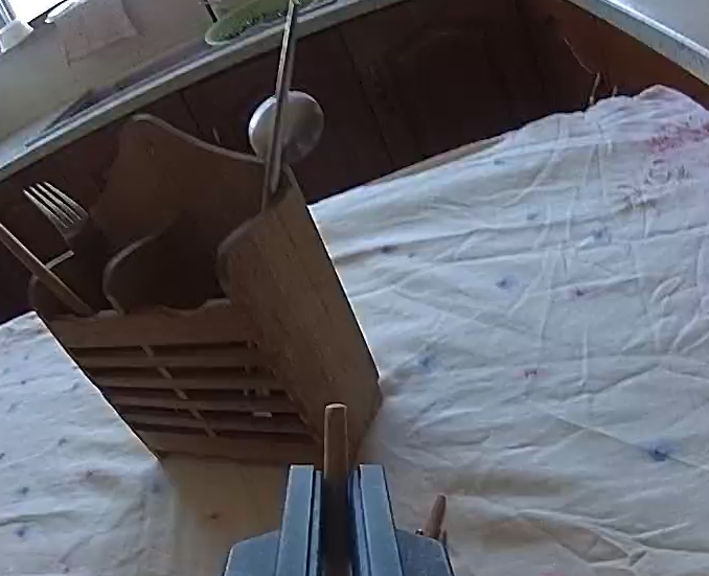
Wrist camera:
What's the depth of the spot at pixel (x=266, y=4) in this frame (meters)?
1.46 meters.
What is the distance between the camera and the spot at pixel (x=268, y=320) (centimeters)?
27 centimeters.
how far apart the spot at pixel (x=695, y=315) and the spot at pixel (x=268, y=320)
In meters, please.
0.22 meters.
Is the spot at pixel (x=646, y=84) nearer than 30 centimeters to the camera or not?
Nope.
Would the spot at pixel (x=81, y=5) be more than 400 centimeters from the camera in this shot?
Nope.
